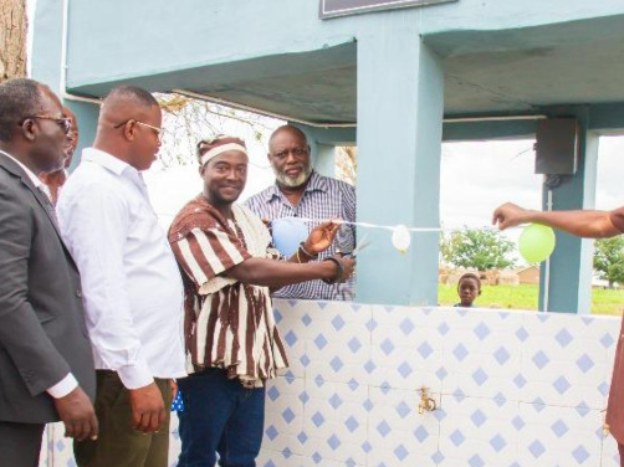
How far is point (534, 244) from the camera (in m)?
3.582
